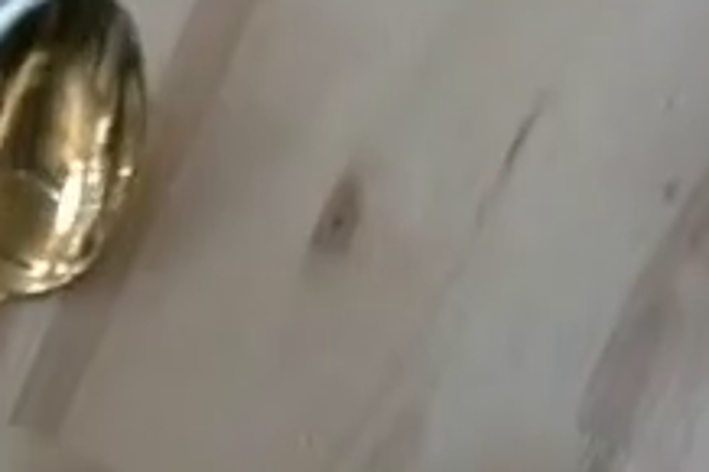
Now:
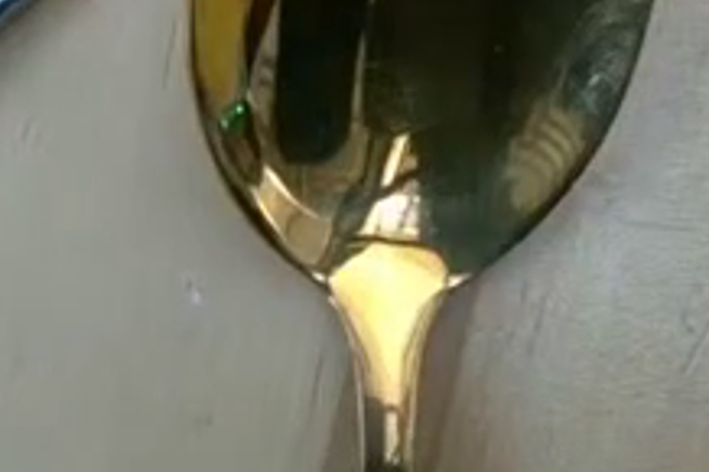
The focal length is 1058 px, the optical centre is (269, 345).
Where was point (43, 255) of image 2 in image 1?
out of view
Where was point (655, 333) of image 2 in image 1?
[200, 335]
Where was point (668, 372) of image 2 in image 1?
[204, 356]
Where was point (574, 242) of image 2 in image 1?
[167, 285]
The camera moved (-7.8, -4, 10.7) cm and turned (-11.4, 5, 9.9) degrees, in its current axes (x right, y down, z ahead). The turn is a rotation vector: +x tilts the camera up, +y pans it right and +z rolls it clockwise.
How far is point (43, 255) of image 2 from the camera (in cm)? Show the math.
In image 1: out of view, so can't triangulate
Depth by eye ≈ 10.7 cm
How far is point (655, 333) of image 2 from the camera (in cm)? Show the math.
In image 1: (200, 335)
Lens distortion: small
With the camera's turn undone = (200, 335) rotated by (11.4, -5, -9.9) degrees = (85, 142)
Parallax in x = 85 - 655 = -570 px
Pixels from centre = 85 - 269 = -184 px
Depth = (focal length * move right - pixels from centre * move ahead) / parallax = (1058 * (-7.8) - (-184) * 10.7) / (-570) = (-8252.4 - (-1968.8)) / (-570) = -6283.6 / (-570) = 11.0 cm
